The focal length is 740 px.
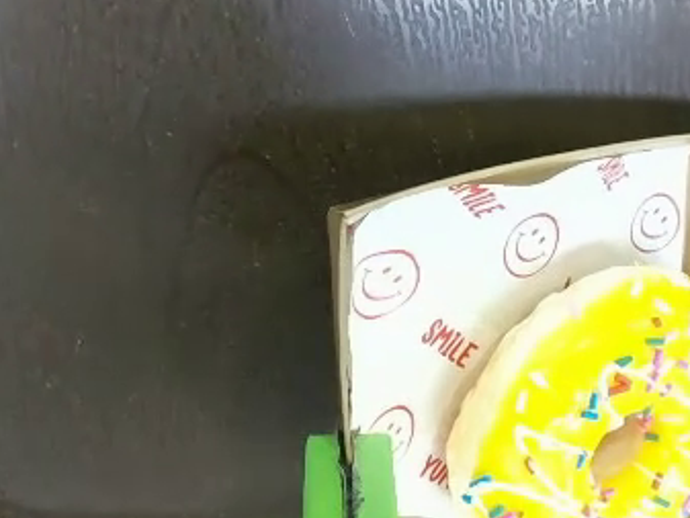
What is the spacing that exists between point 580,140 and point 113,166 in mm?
129

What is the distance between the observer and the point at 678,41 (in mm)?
188

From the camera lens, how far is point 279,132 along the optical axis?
0.193 m

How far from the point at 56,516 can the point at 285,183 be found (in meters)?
0.151

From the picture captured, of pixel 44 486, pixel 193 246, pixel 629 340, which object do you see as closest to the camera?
pixel 629 340

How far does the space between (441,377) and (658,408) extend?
0.066 m

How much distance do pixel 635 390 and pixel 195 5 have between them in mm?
151

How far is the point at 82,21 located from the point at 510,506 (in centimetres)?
16.7

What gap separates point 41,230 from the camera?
19.9 centimetres

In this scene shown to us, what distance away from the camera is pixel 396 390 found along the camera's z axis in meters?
0.171

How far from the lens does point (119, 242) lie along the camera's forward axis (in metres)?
0.202

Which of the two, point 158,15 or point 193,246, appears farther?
point 193,246

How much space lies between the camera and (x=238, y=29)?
0.181 meters

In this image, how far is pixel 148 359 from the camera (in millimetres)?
218

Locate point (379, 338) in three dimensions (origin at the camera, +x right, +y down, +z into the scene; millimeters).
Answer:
(8, 18, 163)

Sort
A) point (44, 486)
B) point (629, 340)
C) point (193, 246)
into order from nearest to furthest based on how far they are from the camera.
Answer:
1. point (629, 340)
2. point (193, 246)
3. point (44, 486)

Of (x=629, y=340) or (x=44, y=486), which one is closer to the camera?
(x=629, y=340)

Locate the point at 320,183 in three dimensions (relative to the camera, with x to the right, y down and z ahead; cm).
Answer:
(-0.7, -2.0, 19.9)

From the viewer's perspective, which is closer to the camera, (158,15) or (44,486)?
(158,15)

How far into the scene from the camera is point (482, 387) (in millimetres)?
174

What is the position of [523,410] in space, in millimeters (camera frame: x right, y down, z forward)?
(43, 36, 172)

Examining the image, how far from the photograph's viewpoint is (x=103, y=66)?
7.16 inches

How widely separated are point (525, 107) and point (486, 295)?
0.186 feet
